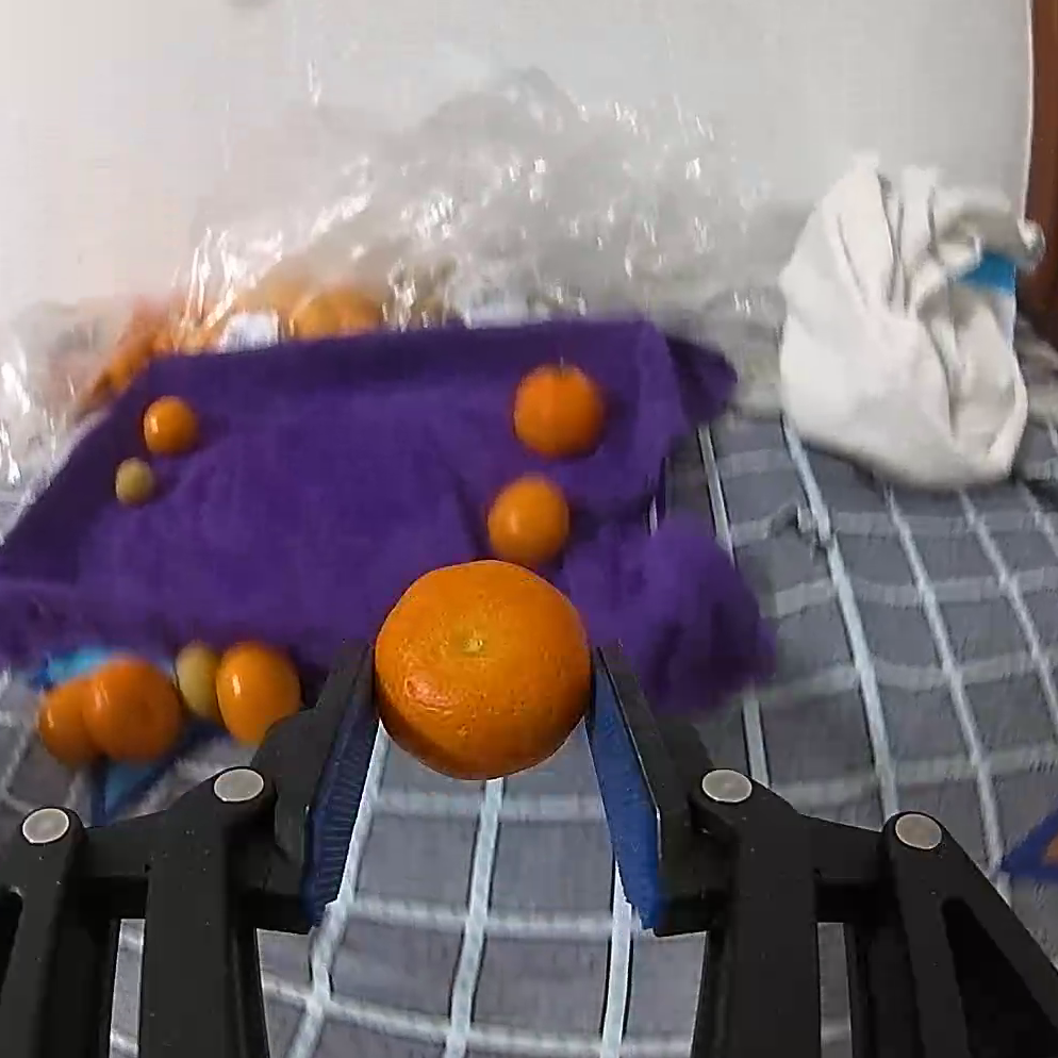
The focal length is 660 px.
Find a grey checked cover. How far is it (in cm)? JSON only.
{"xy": [478, 992], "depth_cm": 14.7}
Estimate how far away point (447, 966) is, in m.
0.154
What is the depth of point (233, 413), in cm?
39.5
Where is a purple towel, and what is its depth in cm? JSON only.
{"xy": [348, 468], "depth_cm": 33.4}
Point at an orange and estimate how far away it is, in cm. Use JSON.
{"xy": [483, 665], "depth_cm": 10.2}
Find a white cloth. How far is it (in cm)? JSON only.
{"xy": [897, 367], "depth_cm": 23.3}
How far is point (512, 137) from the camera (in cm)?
40.2
